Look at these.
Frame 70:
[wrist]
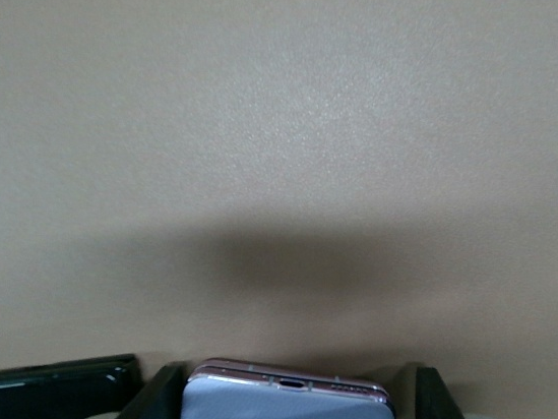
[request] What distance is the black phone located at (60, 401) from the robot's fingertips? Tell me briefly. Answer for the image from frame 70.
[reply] I'd put it at 87 mm.
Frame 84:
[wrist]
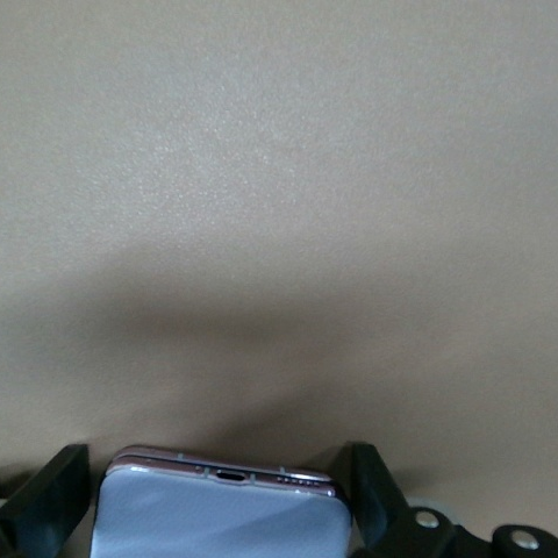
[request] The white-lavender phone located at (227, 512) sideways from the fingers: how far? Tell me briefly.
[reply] Roughly 5 mm right.
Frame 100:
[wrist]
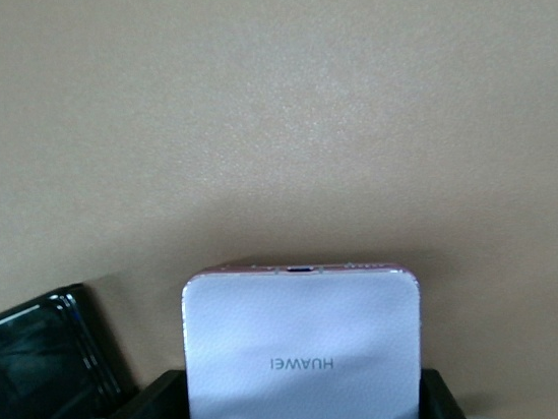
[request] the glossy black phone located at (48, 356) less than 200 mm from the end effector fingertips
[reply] yes
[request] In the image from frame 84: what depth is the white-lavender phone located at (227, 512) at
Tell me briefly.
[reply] Approximately 128 mm.
